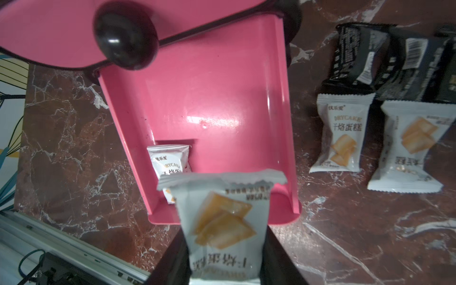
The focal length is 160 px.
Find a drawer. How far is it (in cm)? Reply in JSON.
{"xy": [221, 106], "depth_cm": 17.0}
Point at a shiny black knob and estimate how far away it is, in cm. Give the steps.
Pixel: (125, 37)
Edge pixels: (99, 48), (152, 22)
Apparent span = √((152 − 99)² + (48 − 22)²) = 59 px
Actual span ≈ 2.9 cm
Depth = focal length × actual span / apparent span = 160 × 2.9 / 59 = 7.9 cm
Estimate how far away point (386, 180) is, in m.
0.163
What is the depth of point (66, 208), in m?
0.318
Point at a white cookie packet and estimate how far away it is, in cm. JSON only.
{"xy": [221, 216], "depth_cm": 7.2}
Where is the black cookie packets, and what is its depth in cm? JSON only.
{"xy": [357, 54], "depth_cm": 15.8}
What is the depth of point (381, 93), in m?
0.167
